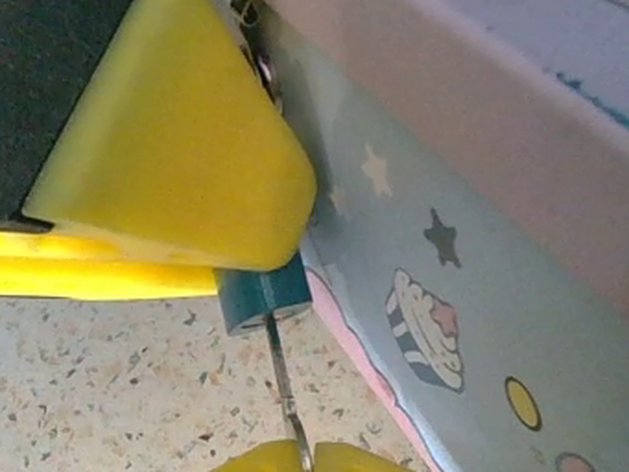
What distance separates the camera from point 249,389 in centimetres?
18.0

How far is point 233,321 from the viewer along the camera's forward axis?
0.349 feet

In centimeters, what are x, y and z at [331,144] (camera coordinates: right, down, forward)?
(0.2, -1.3, 10.2)

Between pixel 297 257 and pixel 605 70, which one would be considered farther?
pixel 297 257

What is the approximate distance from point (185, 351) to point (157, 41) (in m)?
0.13

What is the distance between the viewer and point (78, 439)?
0.18 metres

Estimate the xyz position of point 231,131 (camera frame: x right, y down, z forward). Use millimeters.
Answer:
(-10, -13, 87)

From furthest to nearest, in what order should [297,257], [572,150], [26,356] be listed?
[26,356] > [297,257] > [572,150]

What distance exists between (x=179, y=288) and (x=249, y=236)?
0.03m

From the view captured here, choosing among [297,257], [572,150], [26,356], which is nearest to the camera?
[572,150]

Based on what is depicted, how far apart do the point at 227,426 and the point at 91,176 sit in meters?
0.12

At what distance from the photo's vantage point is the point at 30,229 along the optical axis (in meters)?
0.07

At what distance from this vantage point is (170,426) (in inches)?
7.07

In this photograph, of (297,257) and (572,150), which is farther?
(297,257)

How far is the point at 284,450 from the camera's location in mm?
89

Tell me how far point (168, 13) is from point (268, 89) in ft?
0.12

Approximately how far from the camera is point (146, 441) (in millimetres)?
179

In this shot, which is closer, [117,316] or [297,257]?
[297,257]

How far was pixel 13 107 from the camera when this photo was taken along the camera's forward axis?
6.9 centimetres

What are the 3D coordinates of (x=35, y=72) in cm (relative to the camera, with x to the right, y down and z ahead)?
(-2.8, -1.6, 7.1)

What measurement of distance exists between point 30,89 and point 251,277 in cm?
4.2

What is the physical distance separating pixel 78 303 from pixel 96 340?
1.5 cm

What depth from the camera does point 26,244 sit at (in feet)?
0.27
